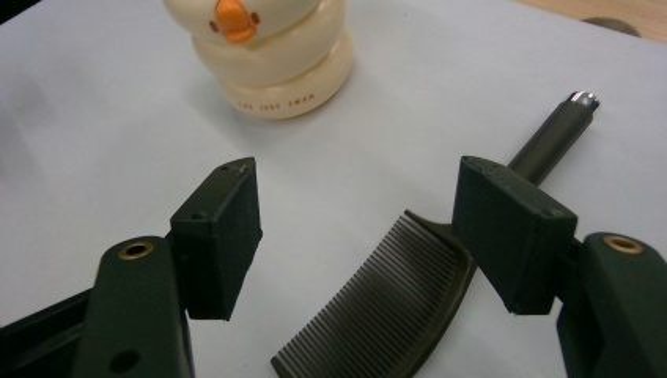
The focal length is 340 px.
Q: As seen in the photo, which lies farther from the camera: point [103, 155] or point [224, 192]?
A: point [103, 155]
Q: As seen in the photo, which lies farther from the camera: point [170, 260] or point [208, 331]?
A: point [208, 331]
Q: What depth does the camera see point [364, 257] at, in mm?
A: 182
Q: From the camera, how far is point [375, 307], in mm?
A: 168
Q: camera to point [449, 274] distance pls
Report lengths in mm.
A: 168
